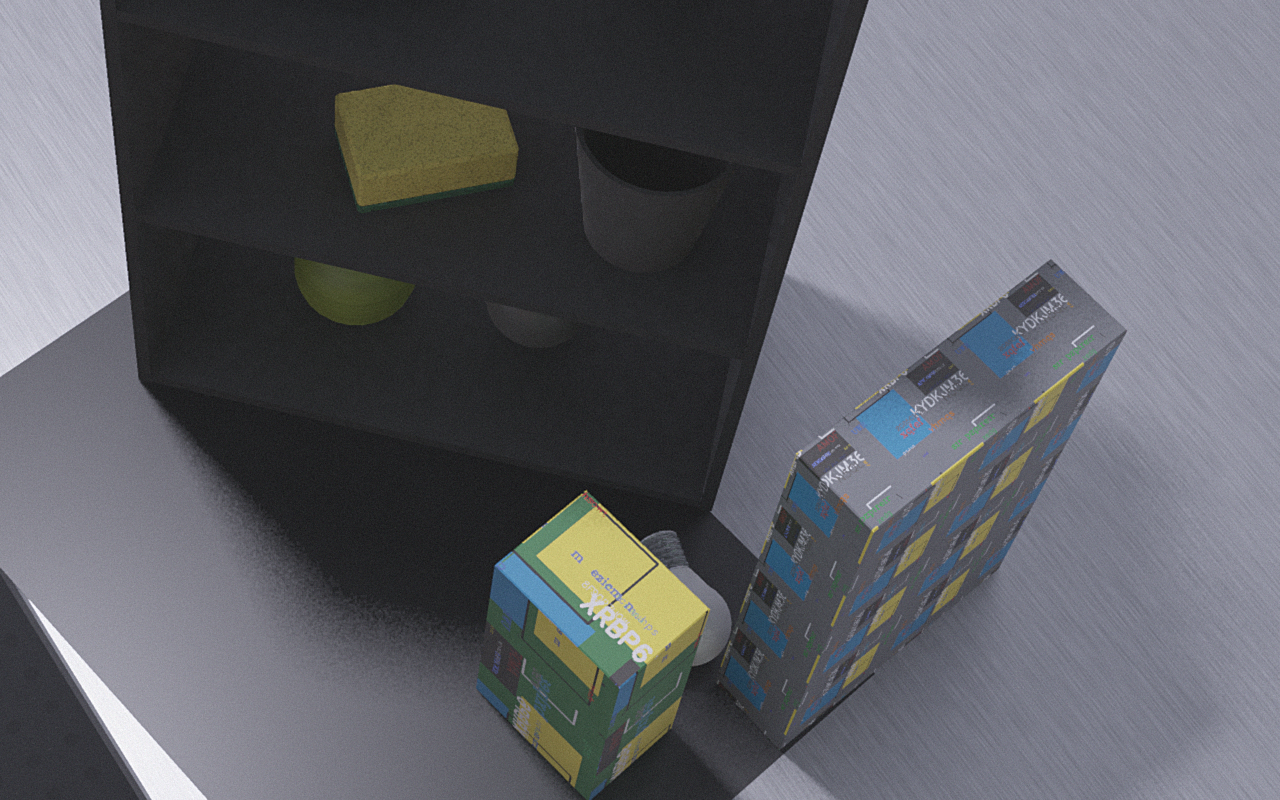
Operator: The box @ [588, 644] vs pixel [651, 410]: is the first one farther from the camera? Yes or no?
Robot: no
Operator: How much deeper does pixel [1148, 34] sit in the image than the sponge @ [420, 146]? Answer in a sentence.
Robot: The depth of pixel [1148, 34] exceeds that of the sponge @ [420, 146] by 0.38 m.
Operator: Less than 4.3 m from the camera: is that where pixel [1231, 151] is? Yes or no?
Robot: yes
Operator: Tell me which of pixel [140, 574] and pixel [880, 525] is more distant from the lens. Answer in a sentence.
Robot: In terms of distance to the camera, between pixel [140, 574] and pixel [880, 525] the larger belongs to pixel [140, 574].
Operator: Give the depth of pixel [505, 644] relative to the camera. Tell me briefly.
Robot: The picture puts pixel [505, 644] at a depth of 1.41 m.
